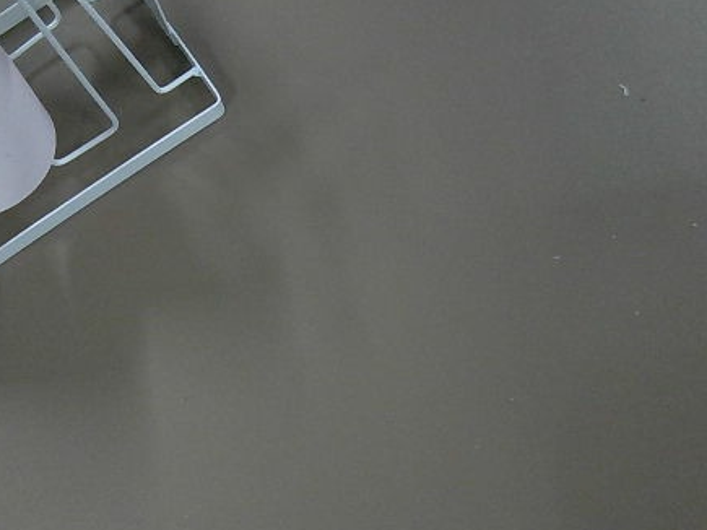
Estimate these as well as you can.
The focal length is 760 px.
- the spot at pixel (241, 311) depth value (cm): 41.0
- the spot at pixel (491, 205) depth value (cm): 42.4
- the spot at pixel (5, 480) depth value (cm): 38.8
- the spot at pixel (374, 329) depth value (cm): 40.7
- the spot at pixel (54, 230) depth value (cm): 42.3
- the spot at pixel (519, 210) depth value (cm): 42.3
